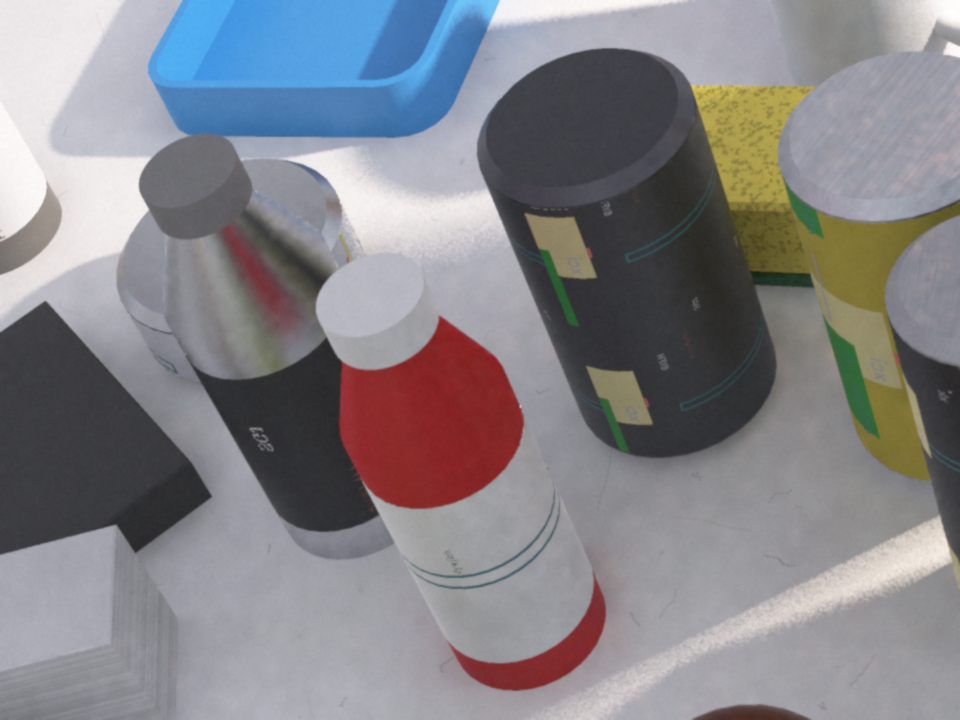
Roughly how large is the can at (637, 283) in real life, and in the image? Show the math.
Actual size ≈ 13.3 cm
Endpoints: (562, 56), (693, 452)
Size in pixels = √((693 - 562)² + (452 - 56)²) = 417 px
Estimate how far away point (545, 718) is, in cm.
71.5
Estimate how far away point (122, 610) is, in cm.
73.4
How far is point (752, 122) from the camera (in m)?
0.802
